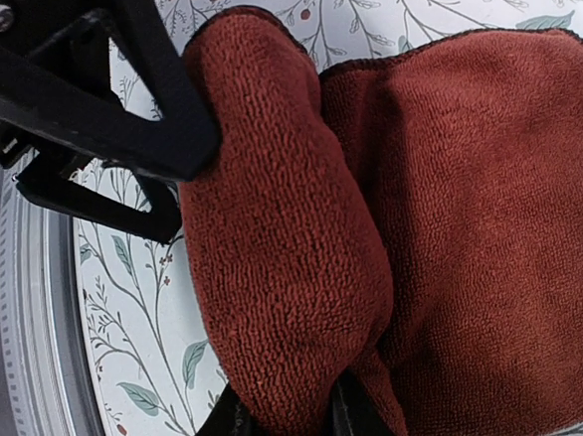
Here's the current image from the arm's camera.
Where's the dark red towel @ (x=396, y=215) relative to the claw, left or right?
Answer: Right
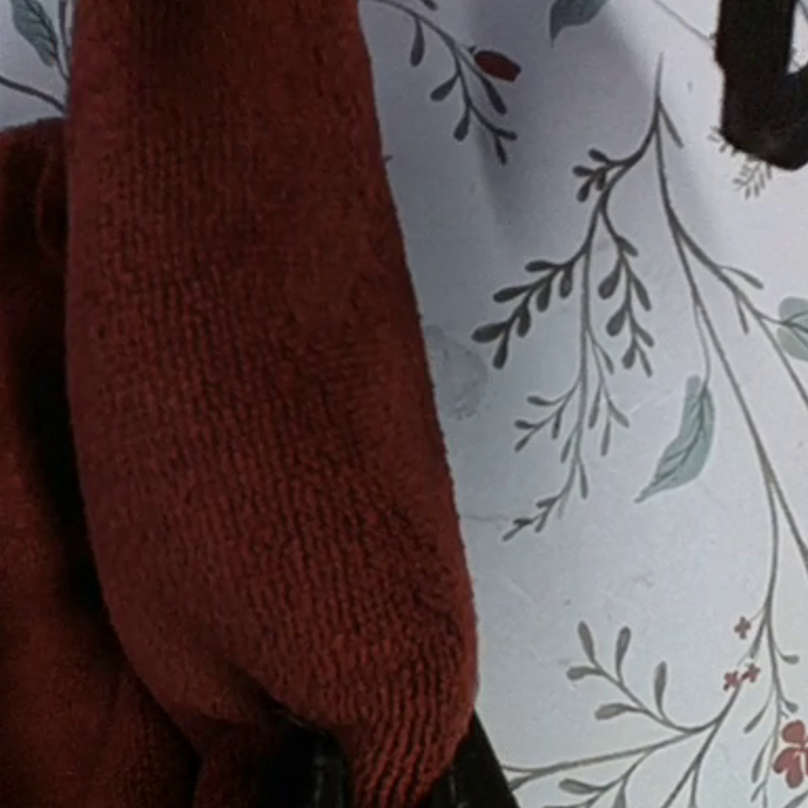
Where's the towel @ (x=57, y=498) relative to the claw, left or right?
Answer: Left
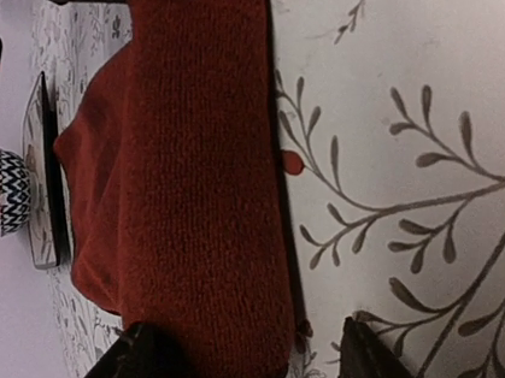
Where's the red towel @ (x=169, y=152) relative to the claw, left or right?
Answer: Left
